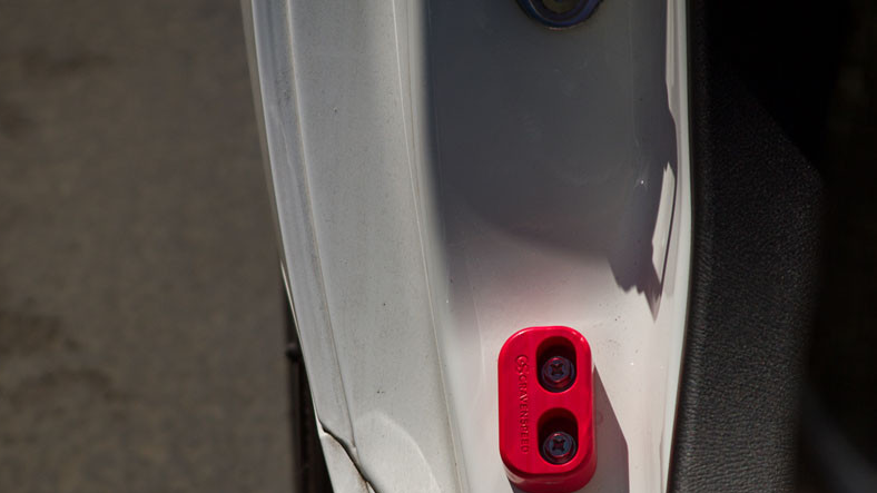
**Question:** Teleop here, how wide is the red door bushing near (547, 408) so I can set the jaws in mm? A rough figure will do.
**Answer:** 32 mm

**Question:** Depth reading at the red door bushing near (547, 408) in mm? A rough figure will do.
**Answer:** 504 mm

**Question:** how long the red door bushing near (547, 408) is in mm? A rough figure will do.
**Answer:** 58 mm

